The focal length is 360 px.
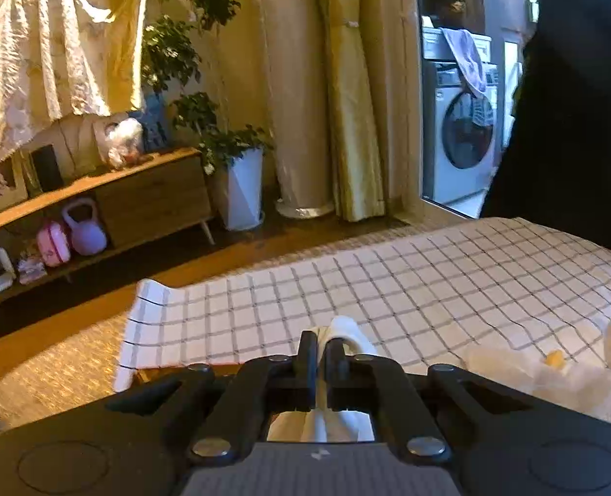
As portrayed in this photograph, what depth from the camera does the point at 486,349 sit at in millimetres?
411

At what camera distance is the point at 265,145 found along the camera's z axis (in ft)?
5.79

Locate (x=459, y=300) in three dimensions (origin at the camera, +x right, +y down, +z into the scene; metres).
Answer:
(0.234, 0.079, 0.517)

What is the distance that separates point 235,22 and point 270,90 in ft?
1.34

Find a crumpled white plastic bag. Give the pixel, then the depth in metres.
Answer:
(542,381), 0.308 metres

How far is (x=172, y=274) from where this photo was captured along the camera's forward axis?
1.61 m

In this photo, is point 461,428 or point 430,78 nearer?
point 461,428

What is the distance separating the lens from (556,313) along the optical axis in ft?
1.48

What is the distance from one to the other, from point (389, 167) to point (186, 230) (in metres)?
1.07

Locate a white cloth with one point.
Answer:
(343, 333)

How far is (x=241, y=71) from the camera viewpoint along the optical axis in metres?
1.68

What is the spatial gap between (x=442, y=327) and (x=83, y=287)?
1.69 meters

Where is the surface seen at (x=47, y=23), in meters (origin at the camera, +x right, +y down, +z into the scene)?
(-1.178, -1.011, 1.094)

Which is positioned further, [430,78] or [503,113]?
[503,113]

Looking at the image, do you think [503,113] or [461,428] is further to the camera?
[503,113]

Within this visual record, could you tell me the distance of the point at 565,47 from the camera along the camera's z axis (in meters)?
0.60

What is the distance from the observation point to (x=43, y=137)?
139.4 centimetres

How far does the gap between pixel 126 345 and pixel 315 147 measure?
1.46 metres

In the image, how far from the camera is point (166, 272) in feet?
5.31
